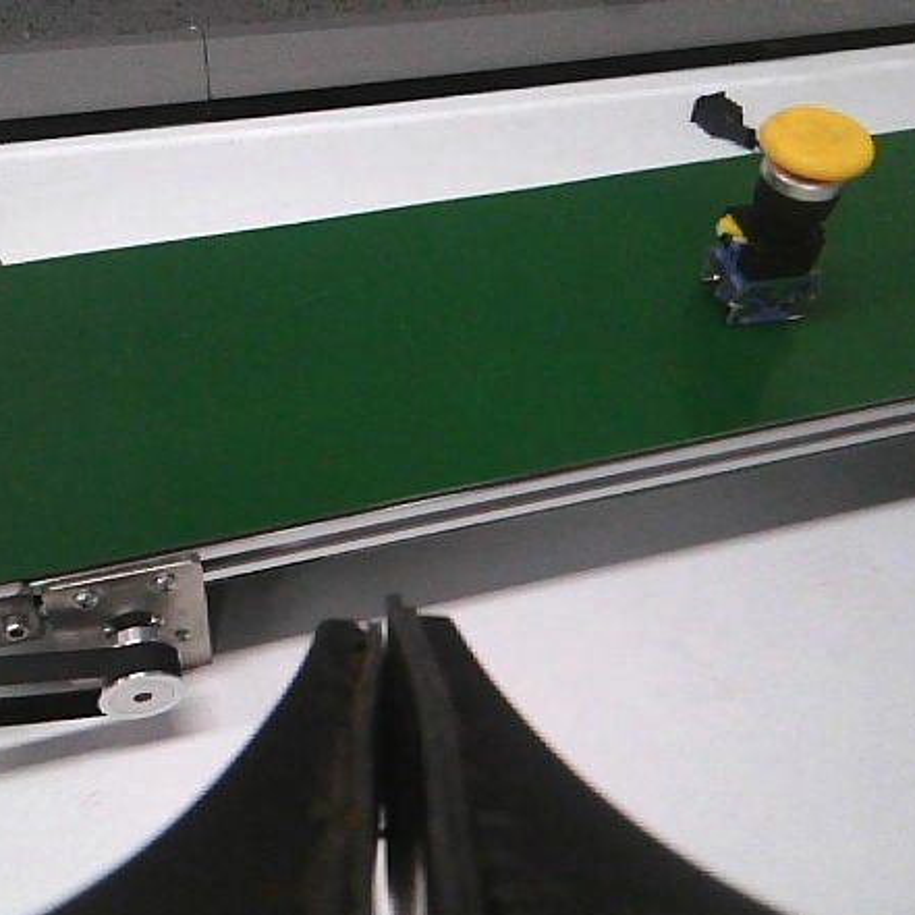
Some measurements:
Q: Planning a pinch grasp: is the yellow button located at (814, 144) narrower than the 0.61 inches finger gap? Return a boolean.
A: false
